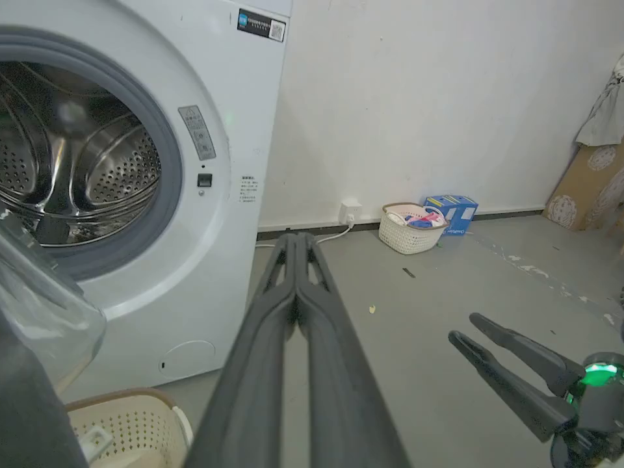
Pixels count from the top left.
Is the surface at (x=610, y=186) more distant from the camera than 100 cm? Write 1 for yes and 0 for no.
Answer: 1
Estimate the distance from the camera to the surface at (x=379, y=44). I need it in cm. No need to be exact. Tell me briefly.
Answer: Roughly 109 cm from the viewpoint.
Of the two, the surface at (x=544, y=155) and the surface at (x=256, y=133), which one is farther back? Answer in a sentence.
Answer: I think the surface at (x=544, y=155).
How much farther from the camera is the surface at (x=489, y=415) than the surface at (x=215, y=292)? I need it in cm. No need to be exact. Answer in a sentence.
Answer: Depth difference is 21 cm.
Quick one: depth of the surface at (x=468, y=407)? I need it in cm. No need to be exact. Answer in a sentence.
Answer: The depth is 81 cm.
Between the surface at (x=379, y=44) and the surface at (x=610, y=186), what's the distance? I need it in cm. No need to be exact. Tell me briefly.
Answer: Approximately 192 cm.
